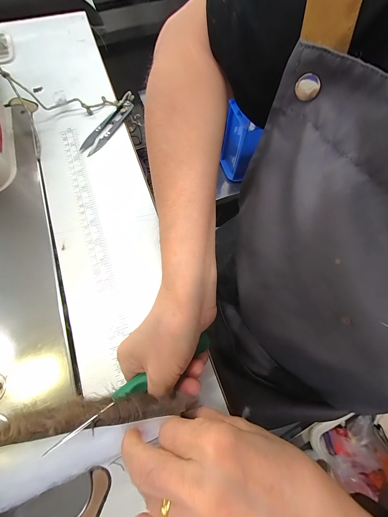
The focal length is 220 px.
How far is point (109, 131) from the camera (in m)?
0.29
